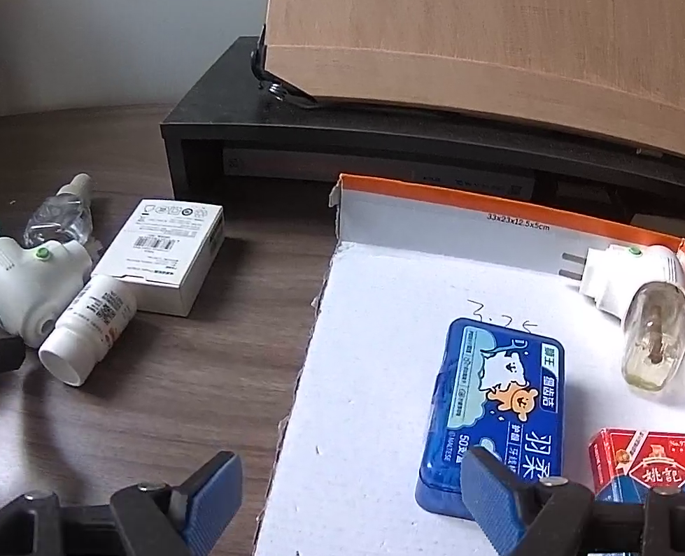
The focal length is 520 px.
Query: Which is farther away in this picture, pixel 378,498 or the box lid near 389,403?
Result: the box lid near 389,403
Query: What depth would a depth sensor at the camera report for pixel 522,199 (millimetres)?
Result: about 377mm
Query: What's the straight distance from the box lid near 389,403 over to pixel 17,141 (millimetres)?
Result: about 468mm
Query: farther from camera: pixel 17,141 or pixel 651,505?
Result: pixel 17,141
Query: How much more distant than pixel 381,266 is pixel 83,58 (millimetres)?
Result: about 167mm
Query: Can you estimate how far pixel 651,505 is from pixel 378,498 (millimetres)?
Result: about 150mm
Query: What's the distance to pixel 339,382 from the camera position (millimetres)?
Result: about 253mm
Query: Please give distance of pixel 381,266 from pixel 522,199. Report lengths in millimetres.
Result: about 138mm
